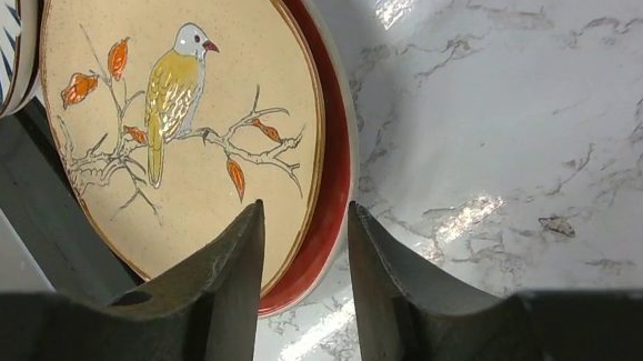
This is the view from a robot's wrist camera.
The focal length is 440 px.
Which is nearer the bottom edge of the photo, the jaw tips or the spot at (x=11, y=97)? the jaw tips
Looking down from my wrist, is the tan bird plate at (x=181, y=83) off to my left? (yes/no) yes
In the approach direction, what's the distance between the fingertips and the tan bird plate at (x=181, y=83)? about 9.0 cm
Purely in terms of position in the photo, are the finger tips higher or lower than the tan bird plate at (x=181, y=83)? lower
